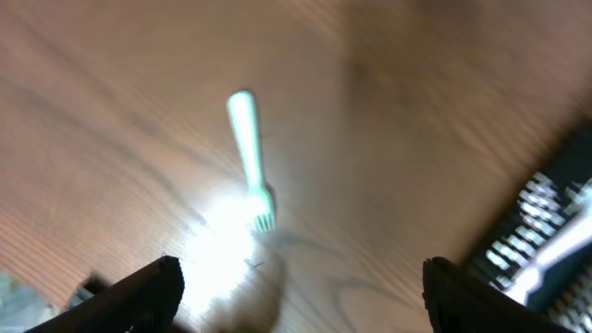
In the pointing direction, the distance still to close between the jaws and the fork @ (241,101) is 0.258 meters.
